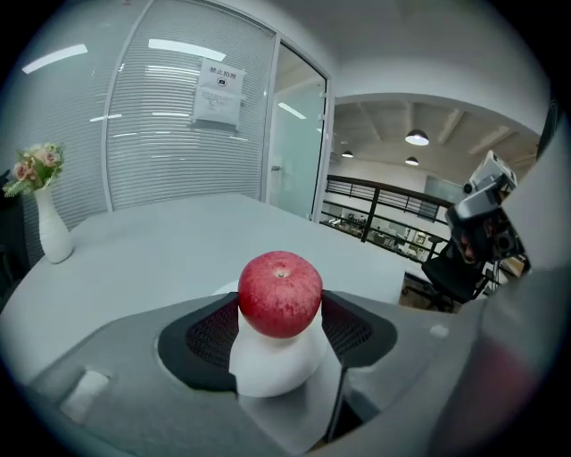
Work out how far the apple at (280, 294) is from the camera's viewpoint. 77 mm
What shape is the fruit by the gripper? Round, like a ball
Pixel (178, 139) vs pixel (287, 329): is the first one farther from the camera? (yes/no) yes
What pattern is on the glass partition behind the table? Thin horizontal lines
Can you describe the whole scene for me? A gripper is close to a piece of red fruit in front of a white table, with a vase of flowers off to the left. Behind the table is a glass partition with a paper notice on it and a glass door. On the right, a dark railing overlooks a larger indoor space with hanging lamps.
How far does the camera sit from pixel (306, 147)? 1758 mm
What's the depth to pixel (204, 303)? 64 mm
